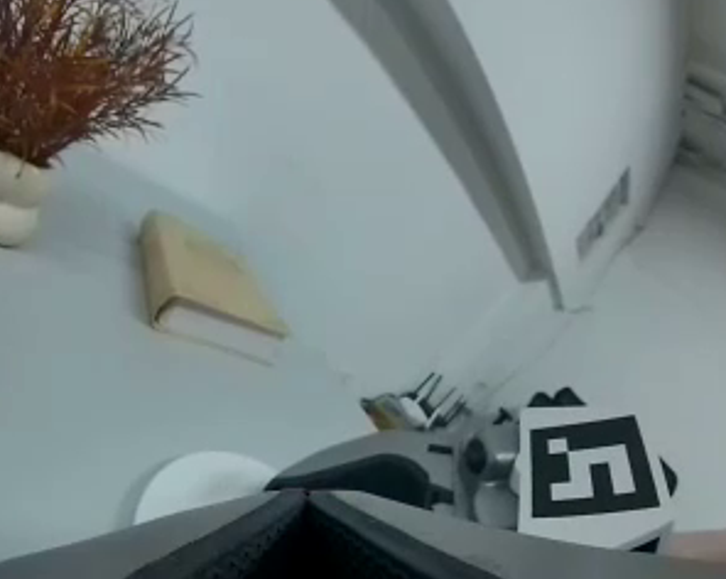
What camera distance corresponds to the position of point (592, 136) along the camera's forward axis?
1.454m

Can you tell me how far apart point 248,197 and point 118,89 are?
659 millimetres

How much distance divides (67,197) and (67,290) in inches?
8.66

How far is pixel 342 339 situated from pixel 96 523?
134.7cm

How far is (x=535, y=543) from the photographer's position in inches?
2.73

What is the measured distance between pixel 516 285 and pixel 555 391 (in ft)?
2.782

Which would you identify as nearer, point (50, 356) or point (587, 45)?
point (50, 356)

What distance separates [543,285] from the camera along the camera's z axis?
2.316m

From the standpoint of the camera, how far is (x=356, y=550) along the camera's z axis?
79 mm

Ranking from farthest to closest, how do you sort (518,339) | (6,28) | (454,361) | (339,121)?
1. (518,339)
2. (454,361)
3. (339,121)
4. (6,28)

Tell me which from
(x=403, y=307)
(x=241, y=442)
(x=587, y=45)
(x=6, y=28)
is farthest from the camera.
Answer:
(x=403, y=307)

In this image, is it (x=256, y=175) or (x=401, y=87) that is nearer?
(x=256, y=175)

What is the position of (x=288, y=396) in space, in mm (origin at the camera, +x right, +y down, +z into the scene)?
(-80, 117, 387)

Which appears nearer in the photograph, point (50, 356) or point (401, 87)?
point (50, 356)

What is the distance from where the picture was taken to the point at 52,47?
0.171 meters

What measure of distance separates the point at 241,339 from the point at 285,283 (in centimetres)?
75.3

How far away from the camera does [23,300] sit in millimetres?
205

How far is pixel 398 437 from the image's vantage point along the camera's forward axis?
8.57 inches

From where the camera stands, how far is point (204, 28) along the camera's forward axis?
61.3 centimetres

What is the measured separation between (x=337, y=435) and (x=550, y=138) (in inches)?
52.12

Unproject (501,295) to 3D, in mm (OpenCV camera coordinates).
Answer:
(805, 31, 2149)

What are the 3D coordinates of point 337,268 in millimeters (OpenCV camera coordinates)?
(-83, -69, 1221)

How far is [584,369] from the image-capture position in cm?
239.5
